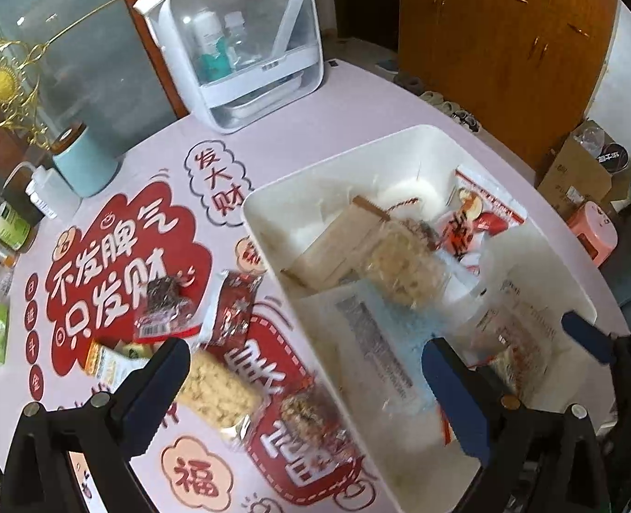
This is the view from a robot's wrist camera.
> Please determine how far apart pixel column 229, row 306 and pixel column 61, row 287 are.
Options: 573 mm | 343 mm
343 mm
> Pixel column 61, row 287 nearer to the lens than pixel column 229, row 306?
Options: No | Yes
No
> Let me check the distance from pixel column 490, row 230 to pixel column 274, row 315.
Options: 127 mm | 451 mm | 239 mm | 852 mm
239 mm
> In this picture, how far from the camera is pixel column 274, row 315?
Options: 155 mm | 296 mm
296 mm
